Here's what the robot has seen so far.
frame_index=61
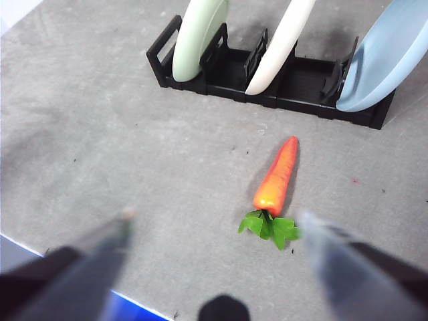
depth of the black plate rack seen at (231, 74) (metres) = 0.56
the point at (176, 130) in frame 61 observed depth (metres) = 0.52
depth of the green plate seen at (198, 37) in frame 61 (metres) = 0.44
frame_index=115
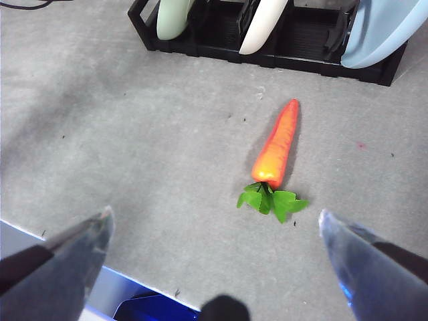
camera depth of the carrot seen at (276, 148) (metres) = 0.37
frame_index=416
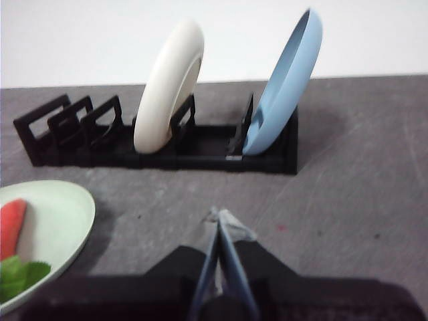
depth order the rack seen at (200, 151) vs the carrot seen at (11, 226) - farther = rack
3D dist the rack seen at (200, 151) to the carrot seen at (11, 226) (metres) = 0.25
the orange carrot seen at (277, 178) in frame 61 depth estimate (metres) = 0.40
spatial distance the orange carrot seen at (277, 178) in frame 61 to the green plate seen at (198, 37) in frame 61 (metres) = 0.23
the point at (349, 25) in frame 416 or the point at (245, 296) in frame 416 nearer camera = point at (245, 296) in frame 416
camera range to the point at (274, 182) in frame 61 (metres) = 0.40
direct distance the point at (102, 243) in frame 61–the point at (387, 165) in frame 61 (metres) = 0.42
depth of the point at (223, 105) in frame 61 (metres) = 0.53
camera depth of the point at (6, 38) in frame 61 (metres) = 0.79
